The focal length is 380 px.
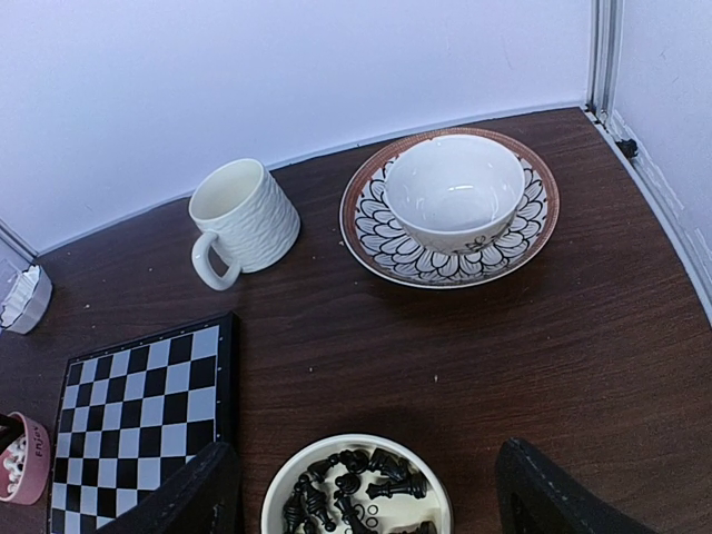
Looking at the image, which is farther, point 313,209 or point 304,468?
point 313,209

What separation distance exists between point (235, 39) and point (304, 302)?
12.88 inches

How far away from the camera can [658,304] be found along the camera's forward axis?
0.828 feet

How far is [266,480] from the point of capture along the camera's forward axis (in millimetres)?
264

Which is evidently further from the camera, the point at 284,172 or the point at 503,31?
the point at 284,172

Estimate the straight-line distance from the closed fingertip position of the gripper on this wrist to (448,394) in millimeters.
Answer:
195

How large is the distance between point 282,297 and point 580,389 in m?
0.28

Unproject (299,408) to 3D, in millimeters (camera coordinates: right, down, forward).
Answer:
(-51, 120, 295)

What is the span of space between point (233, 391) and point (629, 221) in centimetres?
40.8

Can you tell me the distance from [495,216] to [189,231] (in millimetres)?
393

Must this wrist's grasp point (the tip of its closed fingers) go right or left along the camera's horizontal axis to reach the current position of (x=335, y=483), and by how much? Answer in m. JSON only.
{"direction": "left", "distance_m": 0.020}

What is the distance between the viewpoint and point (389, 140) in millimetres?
484

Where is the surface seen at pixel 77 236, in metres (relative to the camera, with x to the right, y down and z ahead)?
(-0.579, -0.057, 0.618)

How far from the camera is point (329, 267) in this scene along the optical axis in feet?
1.24

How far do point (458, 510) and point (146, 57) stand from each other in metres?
0.59

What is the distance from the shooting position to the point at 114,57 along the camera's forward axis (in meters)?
0.38

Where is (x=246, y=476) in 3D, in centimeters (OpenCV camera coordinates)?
(-9.5, 17.6, 26.9)

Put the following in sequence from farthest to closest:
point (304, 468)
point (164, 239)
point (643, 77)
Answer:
point (164, 239), point (643, 77), point (304, 468)

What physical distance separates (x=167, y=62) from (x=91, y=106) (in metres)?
0.16

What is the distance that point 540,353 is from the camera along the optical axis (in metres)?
0.27

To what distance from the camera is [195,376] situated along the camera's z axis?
1.057ft

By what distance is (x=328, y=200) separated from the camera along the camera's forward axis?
17.17 inches

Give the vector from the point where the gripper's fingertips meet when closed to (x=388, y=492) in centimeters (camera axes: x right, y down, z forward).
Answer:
(1.7, 9.8, 13.0)

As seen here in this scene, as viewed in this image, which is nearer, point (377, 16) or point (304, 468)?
point (304, 468)

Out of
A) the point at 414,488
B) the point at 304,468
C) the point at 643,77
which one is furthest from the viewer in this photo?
the point at 643,77

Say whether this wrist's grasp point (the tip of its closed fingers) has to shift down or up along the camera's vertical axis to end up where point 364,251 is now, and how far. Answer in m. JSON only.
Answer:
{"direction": "up", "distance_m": 0.066}

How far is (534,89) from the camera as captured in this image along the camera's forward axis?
43.5cm
